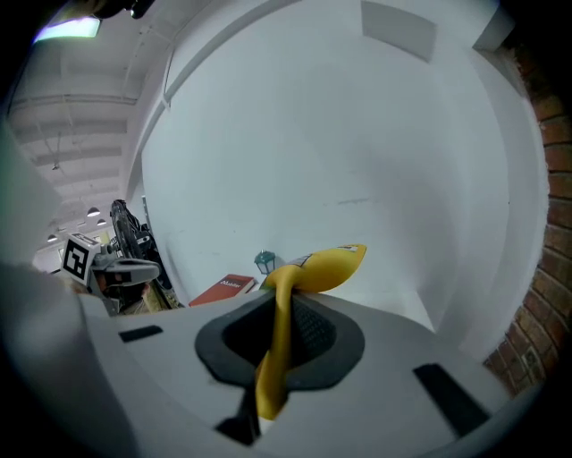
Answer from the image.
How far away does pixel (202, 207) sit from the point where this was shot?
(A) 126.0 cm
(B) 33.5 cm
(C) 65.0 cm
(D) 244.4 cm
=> C
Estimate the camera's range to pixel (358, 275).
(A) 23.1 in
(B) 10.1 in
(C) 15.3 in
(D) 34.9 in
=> C
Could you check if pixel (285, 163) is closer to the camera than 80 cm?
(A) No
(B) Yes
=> B
